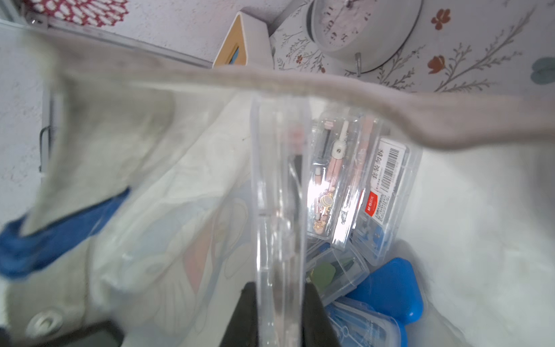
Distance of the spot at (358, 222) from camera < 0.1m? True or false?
False
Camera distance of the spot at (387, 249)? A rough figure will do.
~0.21m
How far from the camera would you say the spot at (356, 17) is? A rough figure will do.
~0.24m
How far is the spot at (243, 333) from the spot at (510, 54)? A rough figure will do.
~0.26m
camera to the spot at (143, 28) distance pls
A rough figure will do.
~0.50m
